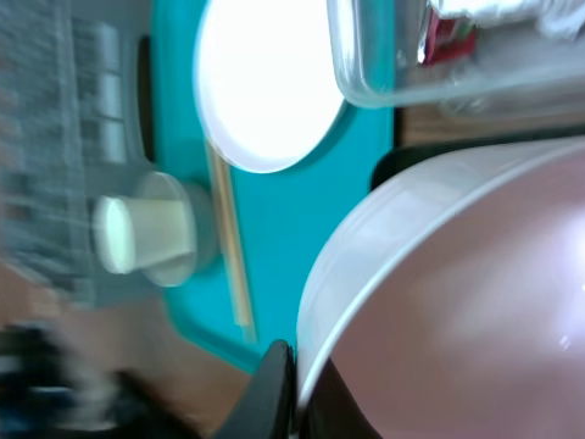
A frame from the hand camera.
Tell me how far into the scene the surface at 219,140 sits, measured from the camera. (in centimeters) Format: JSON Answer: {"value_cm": 37.5}
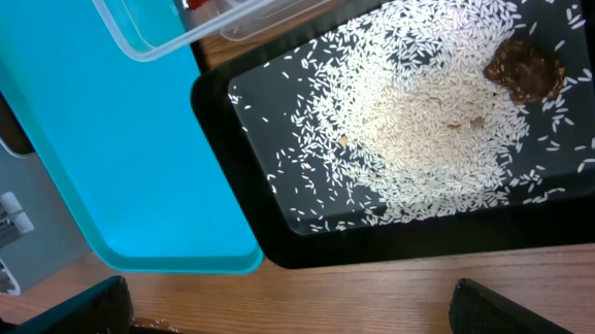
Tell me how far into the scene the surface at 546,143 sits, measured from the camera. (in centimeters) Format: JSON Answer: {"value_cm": 22.5}
